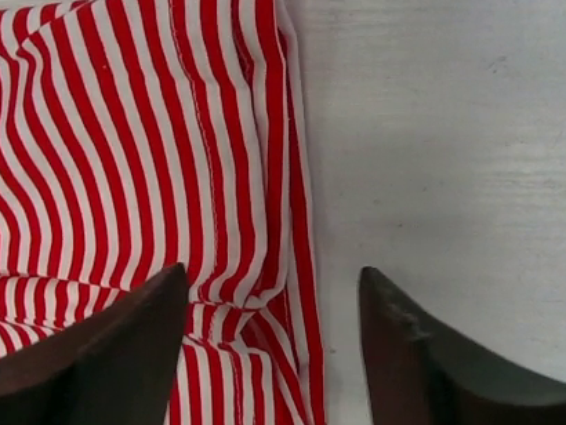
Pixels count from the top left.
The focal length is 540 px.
Prompt: How far does point (211, 105) sit from point (563, 273) in mm?
Response: I get 115 mm.

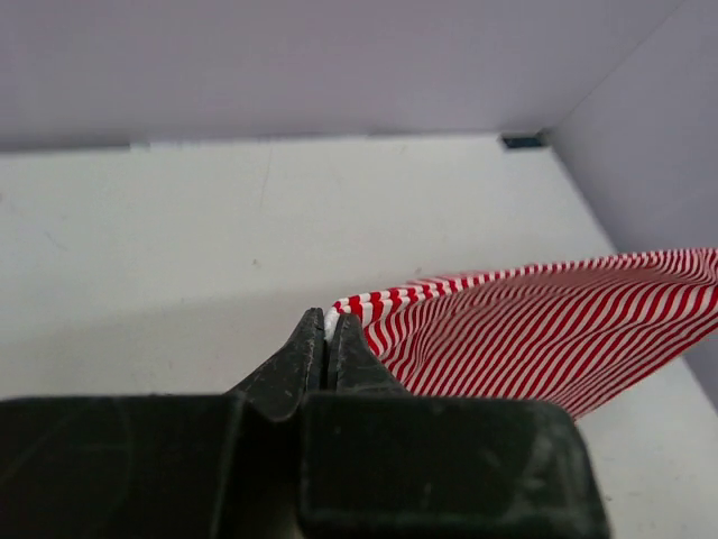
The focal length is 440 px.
Prompt: How far does point (357, 248) sit from point (30, 265) in mm?
Response: I get 330 mm.

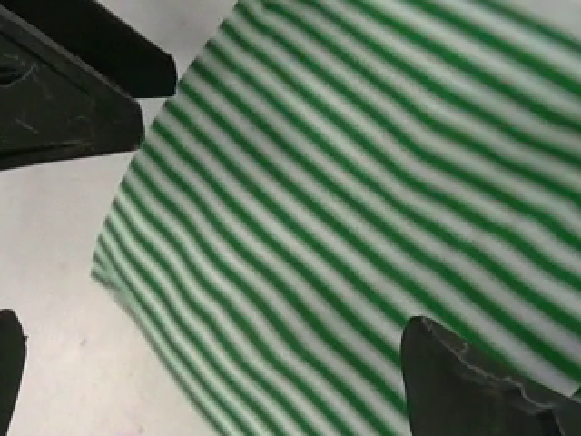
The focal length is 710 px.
Prompt: How far does point (115, 171) sit from point (429, 157) in mm?
Response: I get 198 mm.

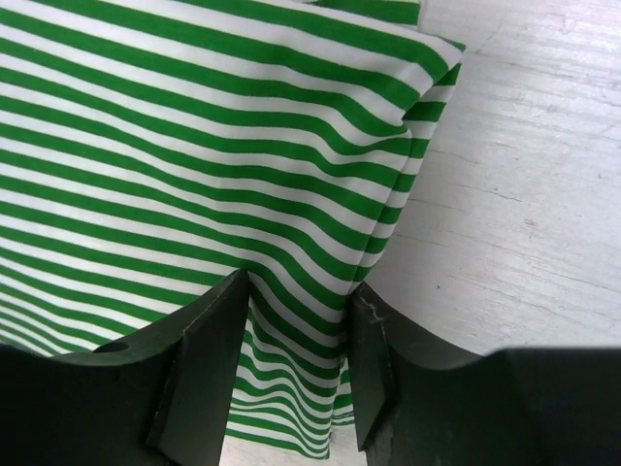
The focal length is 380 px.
Prompt: How far does point (12, 210) sit from point (500, 80) in mm?
Response: I get 199 mm.

